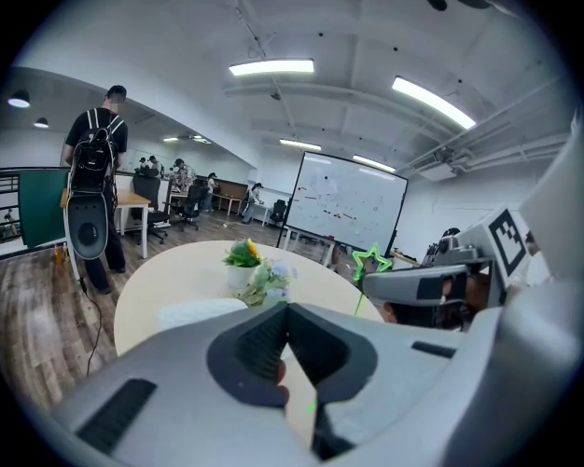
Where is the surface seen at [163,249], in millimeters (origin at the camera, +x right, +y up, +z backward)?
(-1804, -225, -1555)

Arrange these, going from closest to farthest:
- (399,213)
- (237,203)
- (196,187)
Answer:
(399,213), (196,187), (237,203)

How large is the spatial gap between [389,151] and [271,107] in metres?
3.215

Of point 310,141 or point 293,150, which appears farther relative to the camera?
point 293,150

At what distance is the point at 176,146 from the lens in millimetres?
3949

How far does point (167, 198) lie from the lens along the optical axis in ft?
6.560

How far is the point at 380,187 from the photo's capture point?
4.070 feet

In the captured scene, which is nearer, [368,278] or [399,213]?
[368,278]

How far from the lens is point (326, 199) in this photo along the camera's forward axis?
1395mm

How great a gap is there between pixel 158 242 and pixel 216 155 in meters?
4.264

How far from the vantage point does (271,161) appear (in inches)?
181.72

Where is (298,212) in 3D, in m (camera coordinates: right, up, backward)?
(0.065, 0.230, -1.488)

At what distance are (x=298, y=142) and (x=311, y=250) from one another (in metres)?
2.879

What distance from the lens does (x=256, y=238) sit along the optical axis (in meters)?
3.308

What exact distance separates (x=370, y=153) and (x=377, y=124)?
2.850 ft

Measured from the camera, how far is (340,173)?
1.322 m

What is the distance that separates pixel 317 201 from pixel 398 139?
318.7cm

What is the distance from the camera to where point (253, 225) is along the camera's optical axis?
172.35 inches

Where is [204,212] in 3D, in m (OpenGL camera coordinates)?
(-2.905, 0.720, -4.204)

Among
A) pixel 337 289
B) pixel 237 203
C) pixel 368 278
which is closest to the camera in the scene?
pixel 368 278

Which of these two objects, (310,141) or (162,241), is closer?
(162,241)

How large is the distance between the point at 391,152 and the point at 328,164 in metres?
3.191

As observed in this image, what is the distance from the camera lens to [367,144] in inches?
122.85
